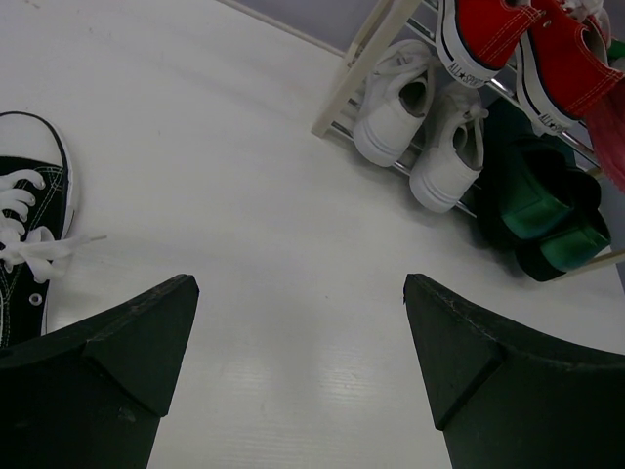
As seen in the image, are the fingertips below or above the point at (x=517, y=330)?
above
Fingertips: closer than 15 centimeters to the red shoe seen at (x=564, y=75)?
no
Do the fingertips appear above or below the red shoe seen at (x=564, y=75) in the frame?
below
